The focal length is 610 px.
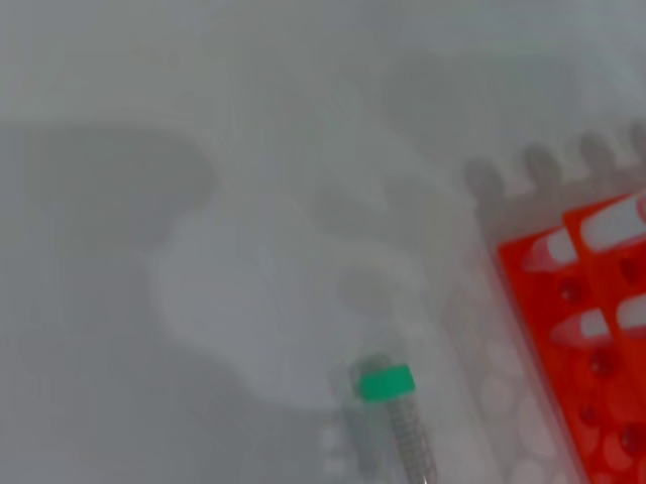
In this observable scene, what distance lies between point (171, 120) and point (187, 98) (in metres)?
0.013

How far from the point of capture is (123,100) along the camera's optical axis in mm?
251

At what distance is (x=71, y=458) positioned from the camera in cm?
21.2

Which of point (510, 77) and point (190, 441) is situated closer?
point (190, 441)

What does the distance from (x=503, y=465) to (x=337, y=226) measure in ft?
0.393

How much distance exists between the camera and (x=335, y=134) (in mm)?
276

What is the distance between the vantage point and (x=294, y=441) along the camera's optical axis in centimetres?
23.4

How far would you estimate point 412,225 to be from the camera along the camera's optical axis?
275 millimetres

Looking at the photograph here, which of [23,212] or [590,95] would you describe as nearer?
[23,212]

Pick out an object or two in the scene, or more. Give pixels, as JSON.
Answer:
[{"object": "test tube", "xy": [388, 402]}]

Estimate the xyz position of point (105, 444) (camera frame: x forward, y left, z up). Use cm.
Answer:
(21.6, 7.3, -7.0)

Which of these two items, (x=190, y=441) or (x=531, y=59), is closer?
(x=190, y=441)

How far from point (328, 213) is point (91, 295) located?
101mm

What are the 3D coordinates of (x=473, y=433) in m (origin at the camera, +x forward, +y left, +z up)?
(0.255, -0.065, -0.078)

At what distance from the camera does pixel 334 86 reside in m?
0.282

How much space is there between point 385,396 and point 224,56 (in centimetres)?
15.8

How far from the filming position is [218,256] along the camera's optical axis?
24.6 cm

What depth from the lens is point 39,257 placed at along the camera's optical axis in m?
0.227
